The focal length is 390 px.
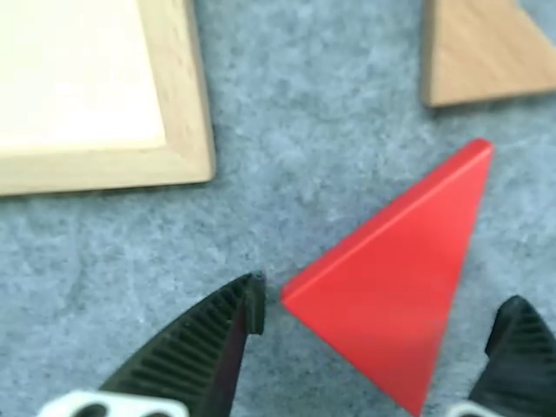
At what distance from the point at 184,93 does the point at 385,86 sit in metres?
0.047

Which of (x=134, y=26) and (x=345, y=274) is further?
(x=345, y=274)

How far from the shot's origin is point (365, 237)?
104 mm

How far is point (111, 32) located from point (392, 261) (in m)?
0.088

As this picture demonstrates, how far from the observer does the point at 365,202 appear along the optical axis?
0.358ft

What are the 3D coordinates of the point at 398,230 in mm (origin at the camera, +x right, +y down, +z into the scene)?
(29, 6, 102)

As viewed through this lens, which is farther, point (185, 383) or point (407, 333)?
point (407, 333)

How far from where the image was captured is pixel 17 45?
0.290 feet

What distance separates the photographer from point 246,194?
0.353ft

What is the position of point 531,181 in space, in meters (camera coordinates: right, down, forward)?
(0.066, -0.007, 0.106)

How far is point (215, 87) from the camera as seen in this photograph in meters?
0.096

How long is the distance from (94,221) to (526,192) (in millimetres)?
121

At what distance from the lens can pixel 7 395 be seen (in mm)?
142

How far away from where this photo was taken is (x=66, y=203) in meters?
0.109

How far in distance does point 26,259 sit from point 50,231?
0.045ft

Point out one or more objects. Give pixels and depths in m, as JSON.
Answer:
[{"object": "plain wood-coloured triangle", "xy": [478, 48], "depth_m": 0.083}, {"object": "red triangle", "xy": [400, 292], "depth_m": 0.110}]

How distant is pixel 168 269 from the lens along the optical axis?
11.8 centimetres

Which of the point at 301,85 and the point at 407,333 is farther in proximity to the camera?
the point at 407,333
